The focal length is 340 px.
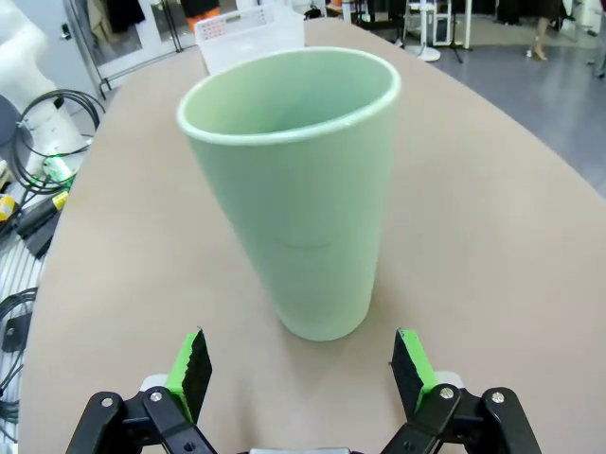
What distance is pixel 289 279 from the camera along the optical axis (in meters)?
0.16

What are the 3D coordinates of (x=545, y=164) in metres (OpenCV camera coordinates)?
(0.268, -0.083, 0.307)

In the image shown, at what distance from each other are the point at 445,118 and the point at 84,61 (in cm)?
407.0

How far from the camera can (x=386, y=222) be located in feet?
0.92

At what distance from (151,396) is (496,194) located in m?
0.31

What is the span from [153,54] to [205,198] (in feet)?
12.93

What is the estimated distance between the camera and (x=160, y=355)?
0.736ft

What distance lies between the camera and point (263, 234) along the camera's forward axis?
0.13 m

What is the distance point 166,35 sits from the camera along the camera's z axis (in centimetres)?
316.6

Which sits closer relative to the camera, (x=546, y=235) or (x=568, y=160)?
(x=546, y=235)

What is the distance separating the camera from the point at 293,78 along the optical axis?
6.21 inches

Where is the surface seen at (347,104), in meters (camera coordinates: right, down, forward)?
(0.021, -0.065, 0.156)

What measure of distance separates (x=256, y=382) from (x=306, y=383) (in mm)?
32

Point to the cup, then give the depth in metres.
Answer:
[303, 199], 0.116 metres

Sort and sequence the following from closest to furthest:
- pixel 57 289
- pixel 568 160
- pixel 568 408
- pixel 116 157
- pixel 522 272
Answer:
pixel 568 408
pixel 522 272
pixel 57 289
pixel 116 157
pixel 568 160

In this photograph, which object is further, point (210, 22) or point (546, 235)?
point (210, 22)

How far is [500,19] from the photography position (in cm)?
351.8

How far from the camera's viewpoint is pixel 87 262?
0.989 feet
